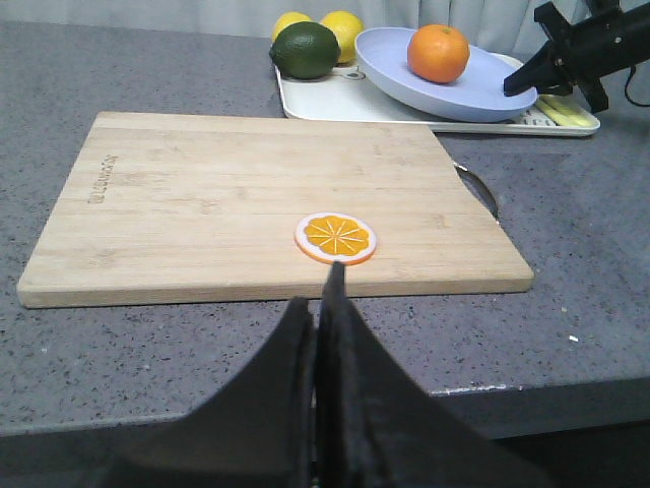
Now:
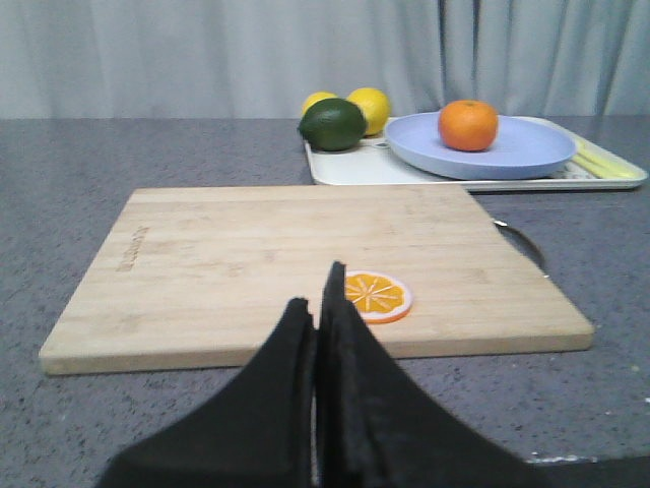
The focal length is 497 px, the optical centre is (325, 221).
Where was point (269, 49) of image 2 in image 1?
out of view
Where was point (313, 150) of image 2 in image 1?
[283, 77]
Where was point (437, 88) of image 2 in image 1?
[411, 14]
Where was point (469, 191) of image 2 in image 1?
[435, 132]
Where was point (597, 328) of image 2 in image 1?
[536, 273]
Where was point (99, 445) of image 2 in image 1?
[83, 376]
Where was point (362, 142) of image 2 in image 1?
[334, 71]
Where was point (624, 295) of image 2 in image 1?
[564, 242]
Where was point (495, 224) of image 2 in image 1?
[456, 168]
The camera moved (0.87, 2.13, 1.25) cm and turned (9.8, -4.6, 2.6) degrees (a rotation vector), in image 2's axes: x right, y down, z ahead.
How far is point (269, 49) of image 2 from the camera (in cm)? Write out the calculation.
Match in image 1: out of view, so can't triangulate
Depth ≈ 75.8 cm
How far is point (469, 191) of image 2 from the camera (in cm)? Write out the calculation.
Match in image 1: (435, 132)
Lens distortion: small
With the camera's turn undone = (435, 132) rotated by (-9.8, 4.6, -2.6) degrees = (473, 211)
Parallax in y = 211 - 191 = 20 px
Pixels from centre = 211 - 221 = -10 px
Depth = (focal length * move down - pixels from centre * move ahead) / parallax = (497 * 2.13 - (-10) * 1.25) / 20 = (1058.61 - (-12.5)) / 20 = 1071.11 / 20 = 53.6 cm
